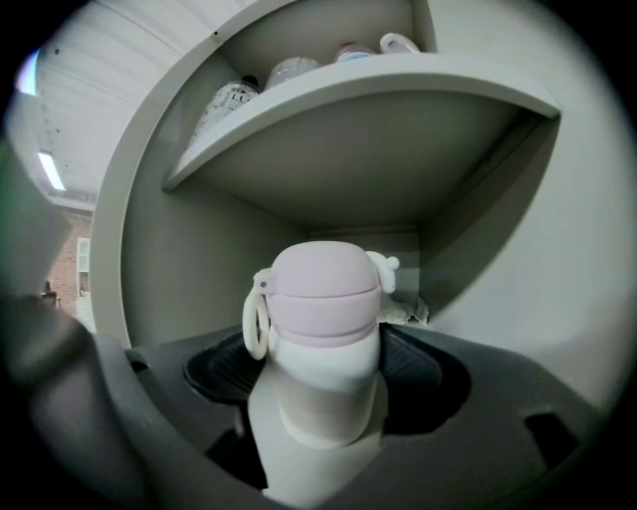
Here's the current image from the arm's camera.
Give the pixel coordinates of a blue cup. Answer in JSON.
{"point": null}
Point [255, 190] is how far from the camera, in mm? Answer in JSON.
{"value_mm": 154}
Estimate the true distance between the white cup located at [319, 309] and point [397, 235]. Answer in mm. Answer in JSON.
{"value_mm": 344}
